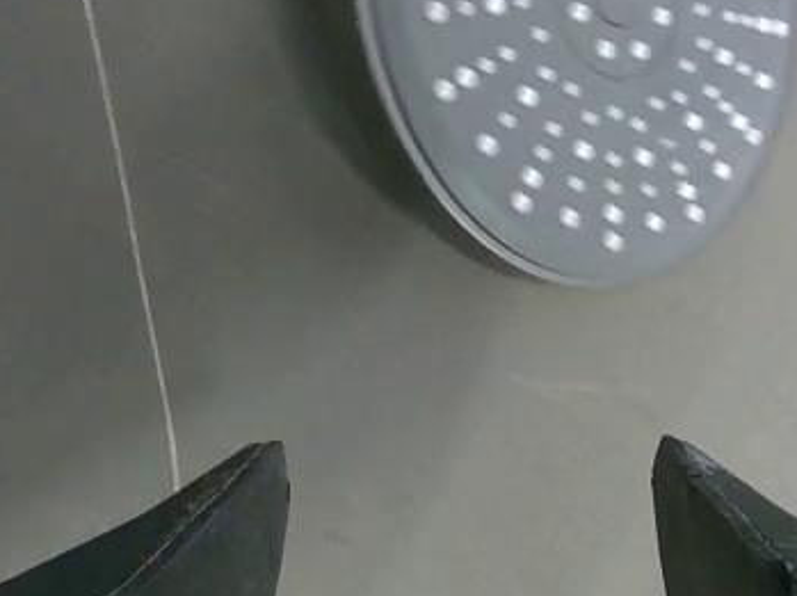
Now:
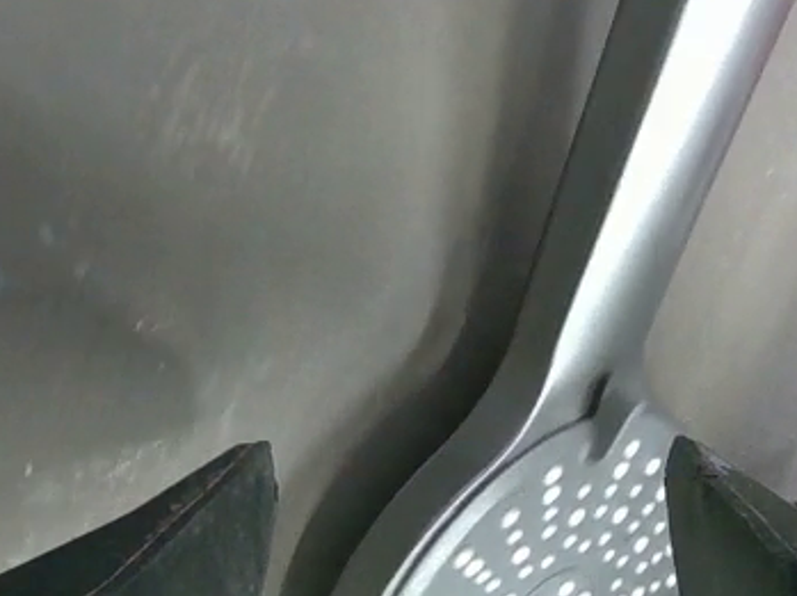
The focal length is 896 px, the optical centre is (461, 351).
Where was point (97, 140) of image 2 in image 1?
out of view
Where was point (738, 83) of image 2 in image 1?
out of view
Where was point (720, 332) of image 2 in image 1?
out of view
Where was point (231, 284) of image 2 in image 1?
out of view
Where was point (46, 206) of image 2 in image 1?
out of view
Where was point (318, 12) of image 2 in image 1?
out of view
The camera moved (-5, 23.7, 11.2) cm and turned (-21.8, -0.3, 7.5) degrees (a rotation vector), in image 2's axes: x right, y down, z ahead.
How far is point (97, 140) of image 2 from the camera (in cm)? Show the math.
Same point in image 1: out of view, so can't triangulate
Depth: about 13.0 cm
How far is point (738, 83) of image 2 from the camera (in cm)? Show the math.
Same point in image 1: out of view, so can't triangulate
Depth: about 16.0 cm
